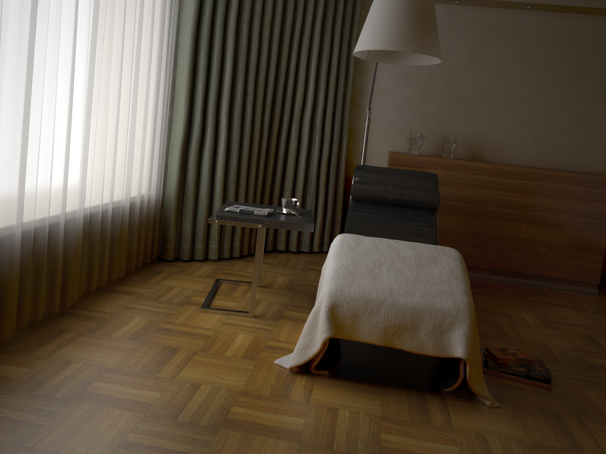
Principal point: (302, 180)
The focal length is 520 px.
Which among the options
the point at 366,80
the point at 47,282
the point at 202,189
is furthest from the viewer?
the point at 366,80

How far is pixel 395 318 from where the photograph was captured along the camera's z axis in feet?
6.75

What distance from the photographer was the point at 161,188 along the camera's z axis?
3.43 meters

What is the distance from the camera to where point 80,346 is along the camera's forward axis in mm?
2176

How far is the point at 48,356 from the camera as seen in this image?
2065mm

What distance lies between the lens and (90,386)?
1875 millimetres

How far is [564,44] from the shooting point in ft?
14.0

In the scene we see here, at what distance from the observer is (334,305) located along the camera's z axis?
2092 millimetres

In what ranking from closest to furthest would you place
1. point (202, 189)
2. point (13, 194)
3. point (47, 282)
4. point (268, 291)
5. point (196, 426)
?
point (196, 426) → point (13, 194) → point (47, 282) → point (268, 291) → point (202, 189)

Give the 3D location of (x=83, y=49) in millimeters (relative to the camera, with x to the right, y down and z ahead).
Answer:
(-1004, -595, 2388)

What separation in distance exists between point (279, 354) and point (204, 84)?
193 cm

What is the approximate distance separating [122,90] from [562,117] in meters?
3.45

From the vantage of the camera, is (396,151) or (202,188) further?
(396,151)

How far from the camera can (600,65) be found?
4237 millimetres

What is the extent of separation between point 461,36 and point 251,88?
189cm

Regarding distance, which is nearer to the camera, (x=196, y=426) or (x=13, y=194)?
(x=196, y=426)

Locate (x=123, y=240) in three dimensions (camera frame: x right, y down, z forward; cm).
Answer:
(-103, 35, 300)

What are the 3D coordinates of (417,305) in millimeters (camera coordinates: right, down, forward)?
(455, 499, 2079)

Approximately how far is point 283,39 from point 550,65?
2.22 m

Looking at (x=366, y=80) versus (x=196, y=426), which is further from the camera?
(x=366, y=80)

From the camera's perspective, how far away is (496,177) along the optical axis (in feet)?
13.1

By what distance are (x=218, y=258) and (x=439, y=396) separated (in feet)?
6.91

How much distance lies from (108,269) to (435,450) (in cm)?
198
